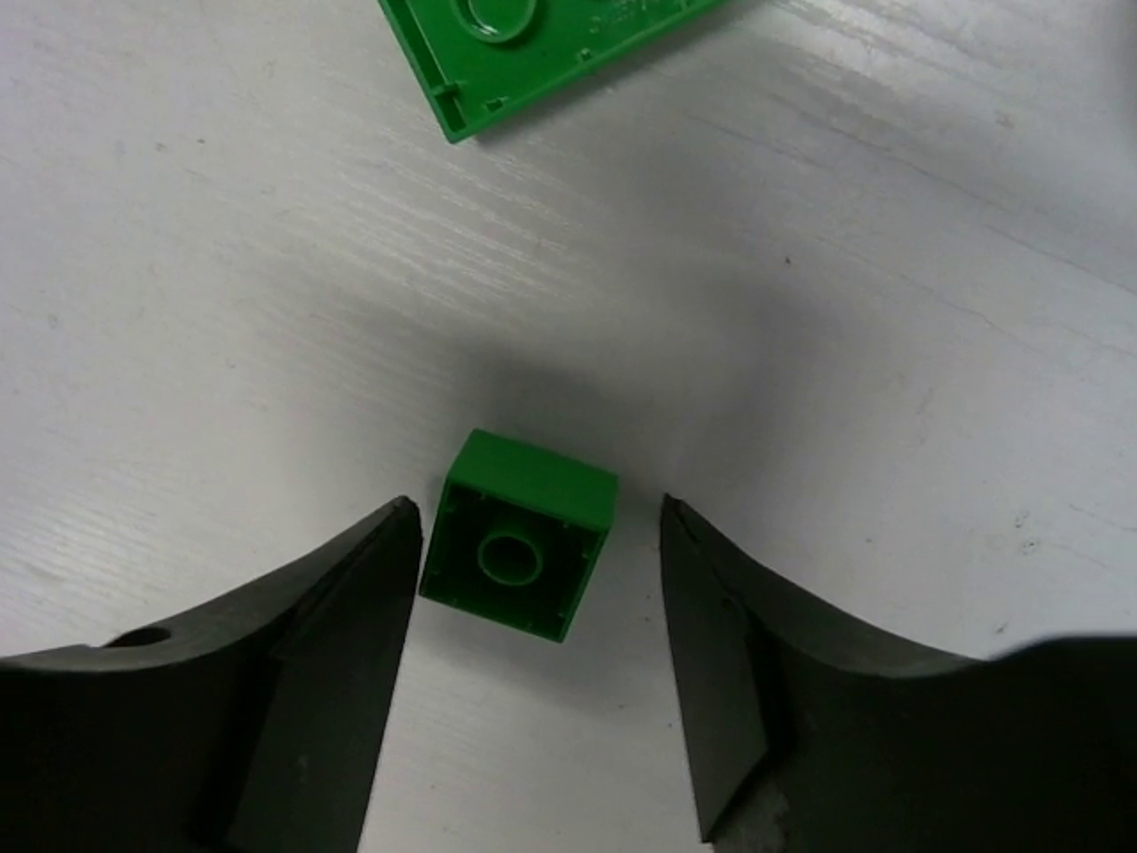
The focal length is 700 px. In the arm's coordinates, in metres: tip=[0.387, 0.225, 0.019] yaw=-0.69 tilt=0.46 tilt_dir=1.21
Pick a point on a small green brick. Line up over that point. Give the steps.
Small green brick: pixel (526, 514)
Going straight down, the gripper lands at: (539, 514)
Offset right in the picture ≈ 0.001 m
Offset up in the picture ≈ 0.008 m
Picture right, in the arm's axes = (cos(yaw), sin(yaw)) = (cos(-0.69), sin(-0.69)) = (0.771, -0.637)
Picture up, in the arm's axes = (-sin(yaw), cos(yaw)) = (0.637, 0.771)
Move = offset right × picture right + offset up × picture up = 0.001 × (0.771, -0.637) + 0.008 × (0.637, 0.771) = (0.006, 0.006) m
Target = tip + move = (0.387, 0.225) + (0.006, 0.006) = (0.393, 0.231) m
Distance to move = √(0.006² + 0.006²) = 0.008 m
Lined up before moving (within 0.02 m)? 0.008 < 0.02, so yes
